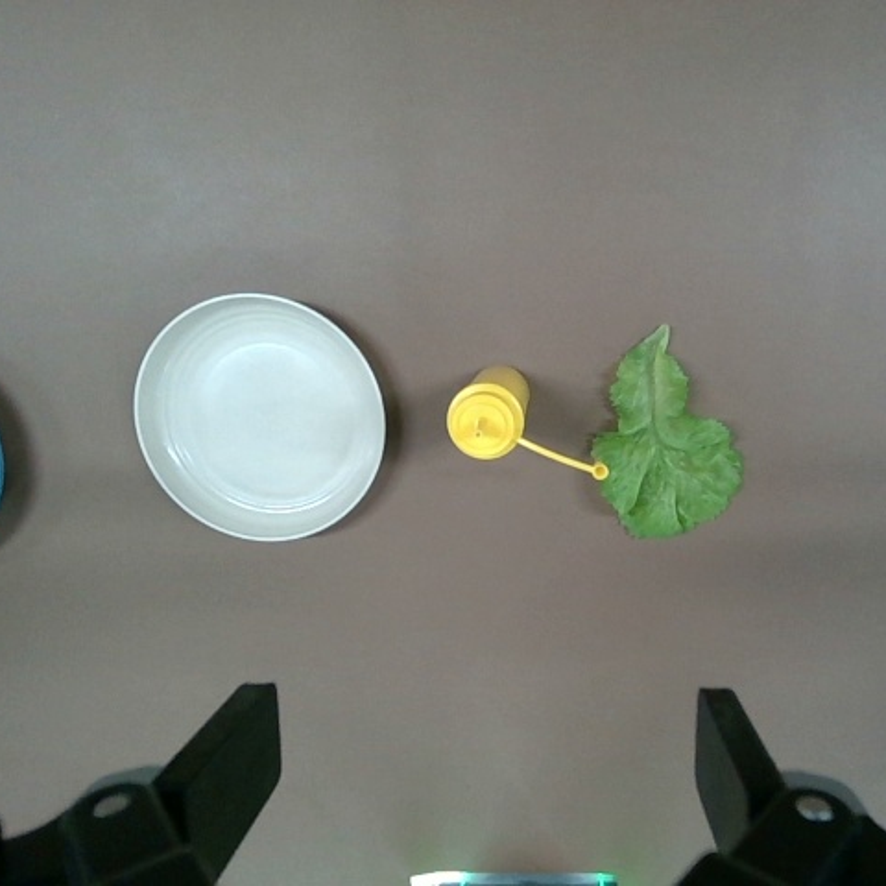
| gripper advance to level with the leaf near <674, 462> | 0.41 m |
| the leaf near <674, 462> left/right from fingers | right 0.12 m |
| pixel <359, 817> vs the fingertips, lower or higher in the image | lower |
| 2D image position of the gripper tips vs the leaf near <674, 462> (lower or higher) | lower |
